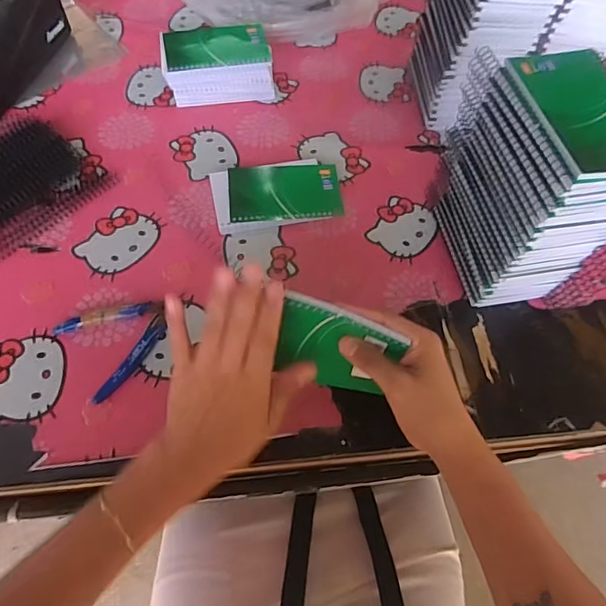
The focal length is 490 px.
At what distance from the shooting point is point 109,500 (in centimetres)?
37.8

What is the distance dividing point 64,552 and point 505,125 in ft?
1.529

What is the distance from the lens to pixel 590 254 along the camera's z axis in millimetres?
452

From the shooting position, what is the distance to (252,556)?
591mm

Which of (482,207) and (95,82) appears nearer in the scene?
(482,207)

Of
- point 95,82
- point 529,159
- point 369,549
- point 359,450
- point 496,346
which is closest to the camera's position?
point 529,159

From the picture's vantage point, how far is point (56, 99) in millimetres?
620

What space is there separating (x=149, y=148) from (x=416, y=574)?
1.902 ft

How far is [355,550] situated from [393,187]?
42.0cm

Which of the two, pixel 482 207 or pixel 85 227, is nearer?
pixel 482 207

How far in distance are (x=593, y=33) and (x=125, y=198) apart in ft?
1.839

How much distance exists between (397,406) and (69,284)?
0.350m

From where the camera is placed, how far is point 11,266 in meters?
0.510

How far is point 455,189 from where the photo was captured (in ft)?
1.671

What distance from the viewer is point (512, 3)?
0.467 m

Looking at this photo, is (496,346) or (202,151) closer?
(496,346)

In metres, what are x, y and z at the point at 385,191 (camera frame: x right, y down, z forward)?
(0.101, -0.138, 0.586)

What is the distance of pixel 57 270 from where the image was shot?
1.680ft

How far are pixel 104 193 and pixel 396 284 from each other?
13.74 inches

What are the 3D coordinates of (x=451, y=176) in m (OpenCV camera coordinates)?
(0.159, -0.137, 0.512)

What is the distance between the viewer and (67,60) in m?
0.681

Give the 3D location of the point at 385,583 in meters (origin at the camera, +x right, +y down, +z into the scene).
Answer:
(0.087, 0.290, 0.549)

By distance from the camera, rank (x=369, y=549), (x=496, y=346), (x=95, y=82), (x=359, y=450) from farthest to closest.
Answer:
(x=95, y=82)
(x=369, y=549)
(x=496, y=346)
(x=359, y=450)
